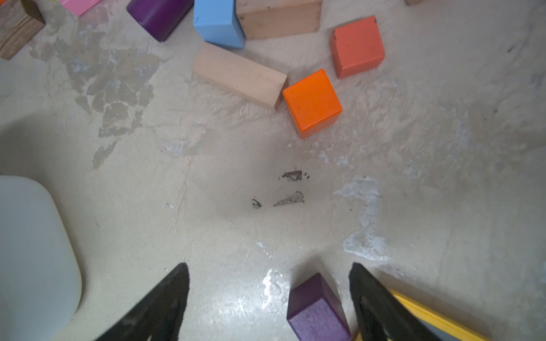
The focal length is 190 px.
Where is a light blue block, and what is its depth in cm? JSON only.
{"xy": [218, 23], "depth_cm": 13.7}
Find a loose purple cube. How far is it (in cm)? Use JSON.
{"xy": [317, 310], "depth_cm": 11.9}
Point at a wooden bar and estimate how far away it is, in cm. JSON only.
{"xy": [239, 77], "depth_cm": 14.9}
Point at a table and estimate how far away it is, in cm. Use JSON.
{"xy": [269, 266], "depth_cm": 15.7}
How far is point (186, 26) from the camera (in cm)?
17.5
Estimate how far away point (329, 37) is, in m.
0.153
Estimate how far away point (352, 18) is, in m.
0.151
